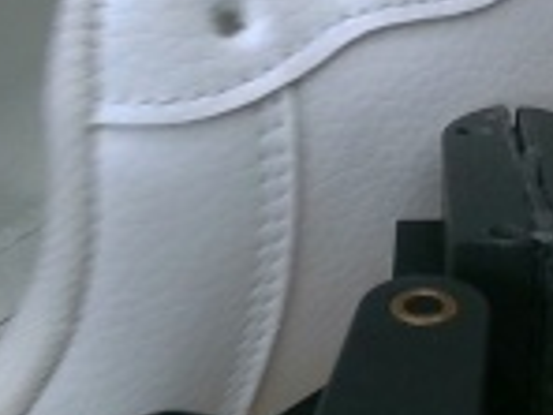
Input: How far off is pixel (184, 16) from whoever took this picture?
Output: I'd estimate 92 mm.
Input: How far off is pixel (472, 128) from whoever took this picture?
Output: I'd estimate 96 mm.
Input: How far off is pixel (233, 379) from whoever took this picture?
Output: I'd estimate 99 mm.
